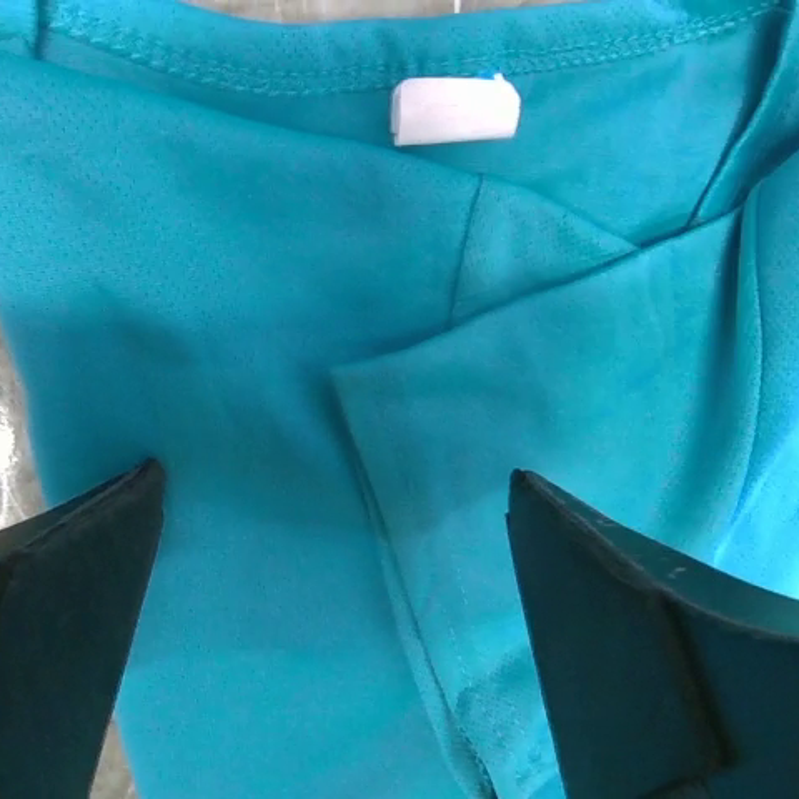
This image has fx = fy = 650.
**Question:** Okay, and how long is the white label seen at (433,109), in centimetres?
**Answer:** about 2.8 cm

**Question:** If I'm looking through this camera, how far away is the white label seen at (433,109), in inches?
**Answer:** about 5.3 in

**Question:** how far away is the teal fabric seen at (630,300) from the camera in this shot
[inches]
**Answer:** about 6.5 in

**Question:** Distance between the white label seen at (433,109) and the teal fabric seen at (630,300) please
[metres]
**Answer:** about 0.070 m

